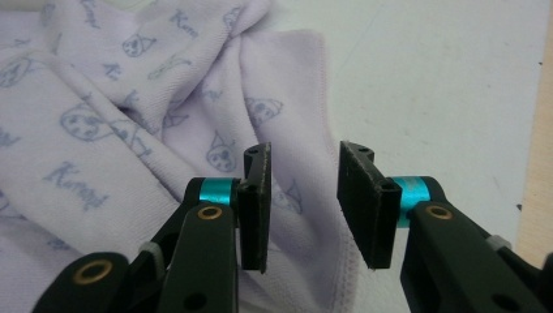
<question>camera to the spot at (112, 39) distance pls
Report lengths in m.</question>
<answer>That's 0.201 m.</answer>
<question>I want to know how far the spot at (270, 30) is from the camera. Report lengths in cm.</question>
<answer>Its depth is about 23.4 cm.</answer>
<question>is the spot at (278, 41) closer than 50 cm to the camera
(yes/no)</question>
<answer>yes</answer>
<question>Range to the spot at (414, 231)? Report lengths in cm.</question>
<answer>Around 6.8 cm.</answer>
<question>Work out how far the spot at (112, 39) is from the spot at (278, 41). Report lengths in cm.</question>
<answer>Straight line: 11.9 cm.</answer>
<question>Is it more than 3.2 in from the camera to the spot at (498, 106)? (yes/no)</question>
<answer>yes</answer>
